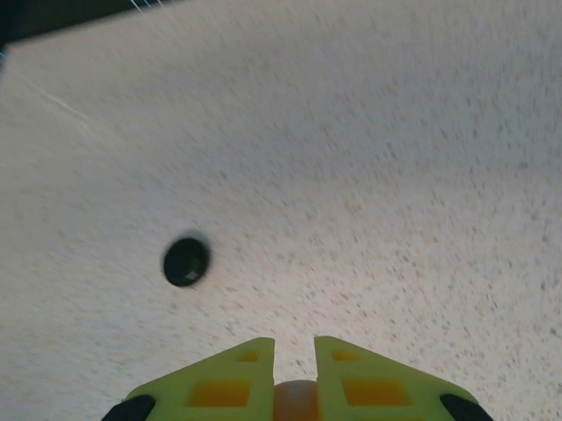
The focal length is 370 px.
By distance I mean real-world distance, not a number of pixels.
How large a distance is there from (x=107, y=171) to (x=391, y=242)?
343mm

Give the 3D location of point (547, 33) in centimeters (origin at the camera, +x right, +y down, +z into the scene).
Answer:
(23.4, -15.6, 32.1)

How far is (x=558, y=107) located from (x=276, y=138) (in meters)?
0.248

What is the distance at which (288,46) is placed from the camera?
41.9 centimetres

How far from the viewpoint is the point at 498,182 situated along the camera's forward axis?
0.297 m

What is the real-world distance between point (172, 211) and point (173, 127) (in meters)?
0.105

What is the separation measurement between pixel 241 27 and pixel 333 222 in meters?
0.279

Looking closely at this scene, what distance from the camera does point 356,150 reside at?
0.350m

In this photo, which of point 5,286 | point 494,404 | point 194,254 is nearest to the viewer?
point 494,404

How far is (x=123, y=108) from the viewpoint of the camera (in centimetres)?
48.0

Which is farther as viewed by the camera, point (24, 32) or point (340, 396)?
point (24, 32)

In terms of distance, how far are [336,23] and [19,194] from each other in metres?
0.456

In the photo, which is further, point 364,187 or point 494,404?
point 364,187

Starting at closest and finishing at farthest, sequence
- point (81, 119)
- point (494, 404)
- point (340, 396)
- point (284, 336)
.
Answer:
point (340, 396) → point (494, 404) → point (284, 336) → point (81, 119)

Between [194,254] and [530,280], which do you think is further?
[194,254]

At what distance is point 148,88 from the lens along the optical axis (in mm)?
476

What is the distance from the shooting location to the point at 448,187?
31.0cm

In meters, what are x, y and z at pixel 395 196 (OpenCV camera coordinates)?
(0.100, -0.012, 0.323)

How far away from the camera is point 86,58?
1.779 feet

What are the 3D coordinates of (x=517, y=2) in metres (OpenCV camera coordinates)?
(0.220, -0.193, 0.340)

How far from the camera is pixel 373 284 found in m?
0.306

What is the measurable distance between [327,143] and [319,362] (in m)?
0.306

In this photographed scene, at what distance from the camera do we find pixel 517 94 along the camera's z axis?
1.029 feet
